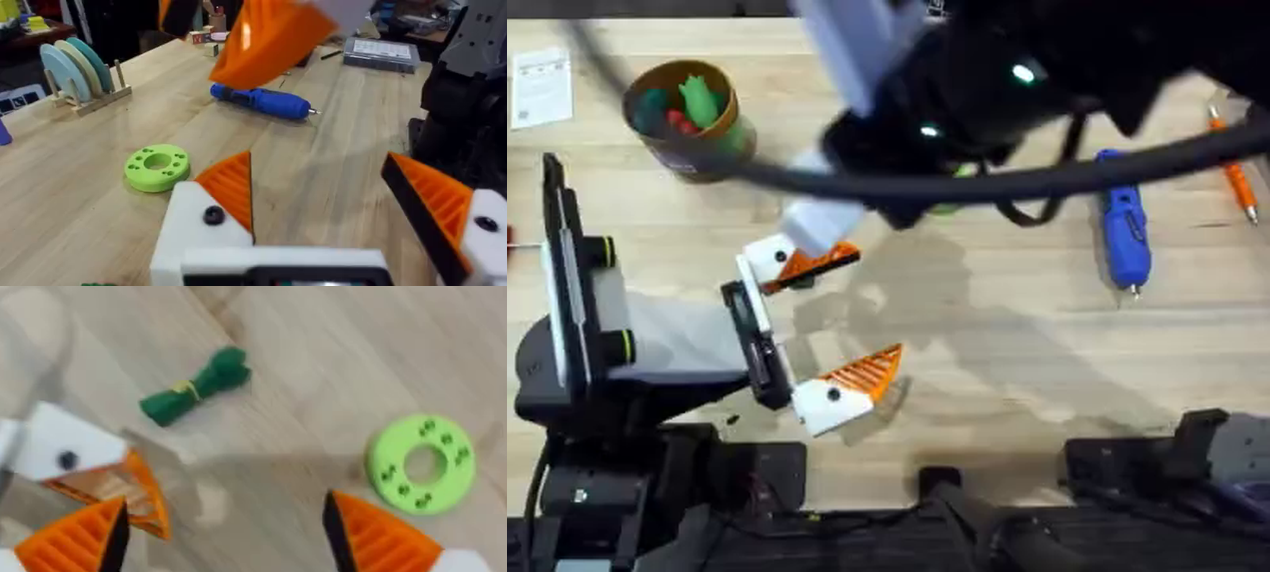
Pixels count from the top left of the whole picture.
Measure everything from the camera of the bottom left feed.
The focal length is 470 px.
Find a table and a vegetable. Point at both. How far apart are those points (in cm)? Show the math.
Table: pixel (336, 321), depth ~ 42.3 cm
Vegetable: pixel (197, 387), depth ~ 40.3 cm
Offset in the image plane ~ 14.0 cm
Depth offset = 42.3 - 40.3 = 2.0 cm
Distance = sqrt(offset in the image plane**2 + depth offset**2) = sqrt(14.0**2 + 2.0**2) = 14.1 cm
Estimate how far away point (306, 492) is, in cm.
42.8
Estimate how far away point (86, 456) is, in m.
0.24
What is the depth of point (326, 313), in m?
0.42
